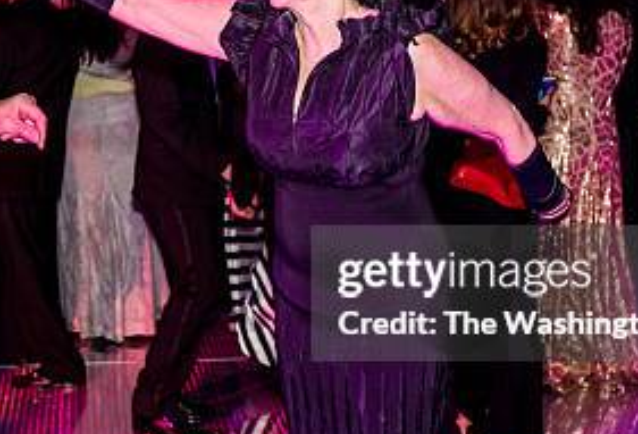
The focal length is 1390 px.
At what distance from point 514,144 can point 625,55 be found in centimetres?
239

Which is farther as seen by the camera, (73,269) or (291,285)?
(73,269)

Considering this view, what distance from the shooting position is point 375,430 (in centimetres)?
272

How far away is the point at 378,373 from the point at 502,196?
1.34 m

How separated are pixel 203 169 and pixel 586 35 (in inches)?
58.1

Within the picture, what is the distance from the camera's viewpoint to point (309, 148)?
2.61 m

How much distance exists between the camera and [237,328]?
562cm

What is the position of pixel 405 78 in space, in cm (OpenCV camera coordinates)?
(16, -26, 260)

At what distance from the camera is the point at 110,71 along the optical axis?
558 cm

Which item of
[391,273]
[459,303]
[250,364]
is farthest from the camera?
[250,364]

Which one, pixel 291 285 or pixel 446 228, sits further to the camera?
pixel 446 228

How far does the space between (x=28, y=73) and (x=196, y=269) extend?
1040 millimetres

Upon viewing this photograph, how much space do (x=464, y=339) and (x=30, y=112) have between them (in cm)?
246

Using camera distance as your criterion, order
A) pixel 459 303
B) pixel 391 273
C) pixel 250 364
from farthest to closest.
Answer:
pixel 250 364 > pixel 459 303 > pixel 391 273

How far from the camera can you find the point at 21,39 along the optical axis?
15.9 feet

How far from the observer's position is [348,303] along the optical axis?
8.83ft

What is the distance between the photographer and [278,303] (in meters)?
2.79

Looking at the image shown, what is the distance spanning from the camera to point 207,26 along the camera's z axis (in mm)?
2765

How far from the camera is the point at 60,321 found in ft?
16.7

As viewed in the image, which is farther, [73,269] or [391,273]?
[73,269]

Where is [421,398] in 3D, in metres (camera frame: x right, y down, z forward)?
(0.19, 0.35, 2.73)

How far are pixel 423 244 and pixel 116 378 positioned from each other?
2.88 metres

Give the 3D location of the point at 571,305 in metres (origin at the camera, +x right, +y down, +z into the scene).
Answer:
(0.91, 0.32, 5.19)
